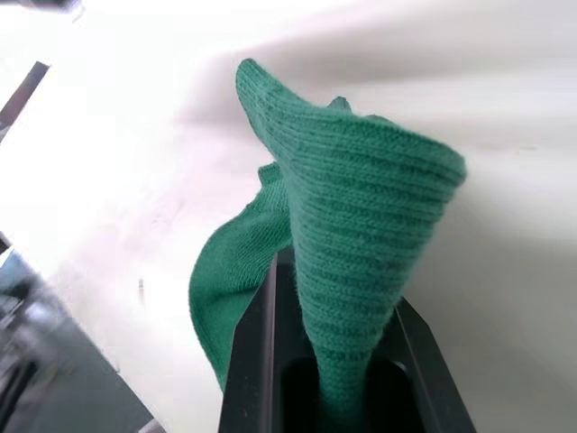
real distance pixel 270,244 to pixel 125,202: 204 mm
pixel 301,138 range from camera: 60 mm
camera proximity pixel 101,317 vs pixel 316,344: pixel 316,344
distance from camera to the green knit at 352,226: 54 mm
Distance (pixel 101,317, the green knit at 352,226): 234 mm
